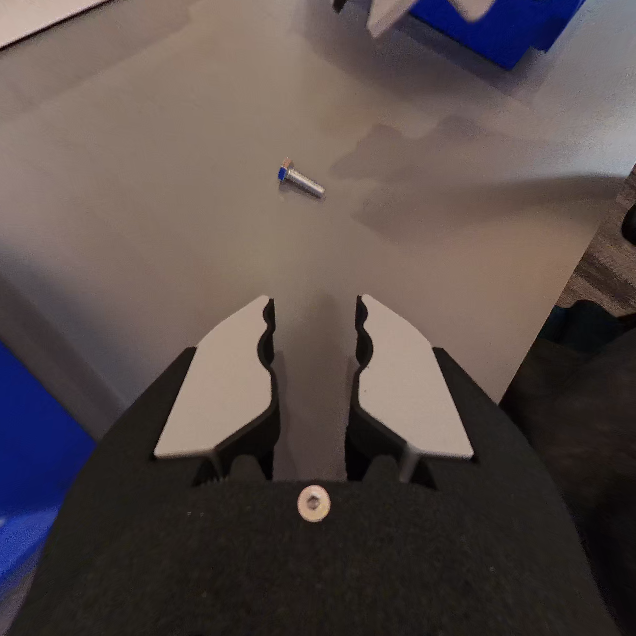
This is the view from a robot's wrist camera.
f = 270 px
Is pixel 83,47 nearer to the camera than pixel 14,226, or the other way round?
Pixel 14,226
What's the distance to the grey table at 172,172 from the camera position?
211 millimeters
whether the small silver hex bolt at 301,181 is farther from the viewer than pixel 120,422
Answer yes or no.
Yes
